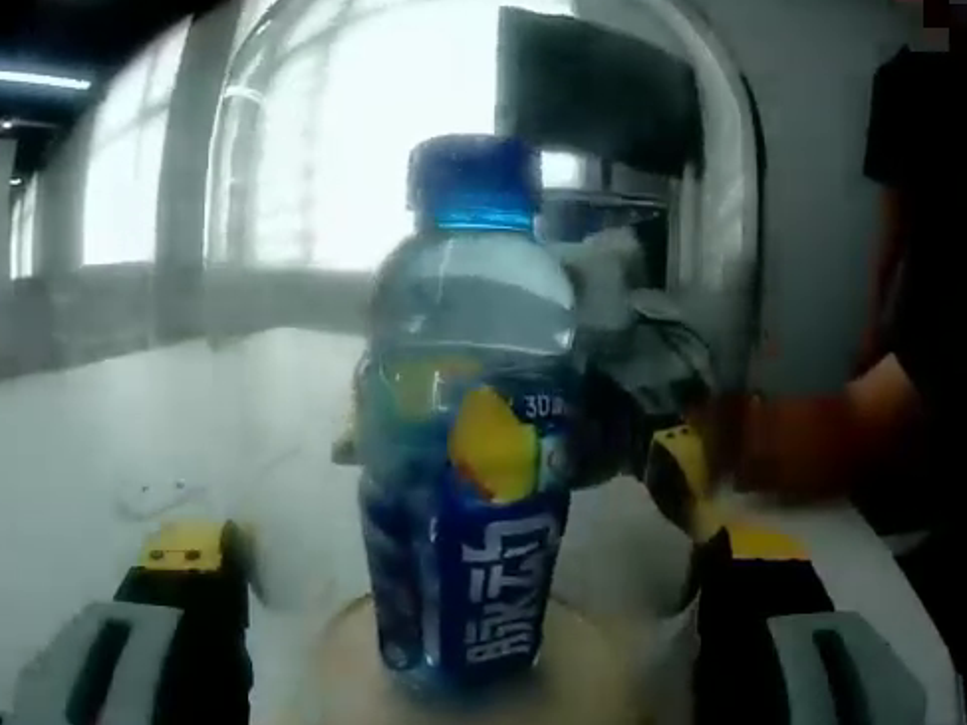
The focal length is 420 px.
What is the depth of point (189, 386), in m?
0.57
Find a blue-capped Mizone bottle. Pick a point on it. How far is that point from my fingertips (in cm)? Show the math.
Where the fingertips would meet: at (463, 507), depth ≈ 12.4 cm
Blue-capped Mizone bottle: at (469, 378), depth ≈ 9.5 cm
Forward = object depth - fingertip depth = 9.5 - 12.4 = -2.9 cm
Right of the fingertips ≈ 0.2 cm
Down from the fingertips ≈ -4.3 cm
Straight-line distance = sqrt(forward^2 + right^2 + down^2) = sqrt((-2.9)^2 + 0.2^2 + (-4.3)^2) = 5.2 cm
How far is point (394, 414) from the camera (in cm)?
10.0
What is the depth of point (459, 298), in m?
0.09
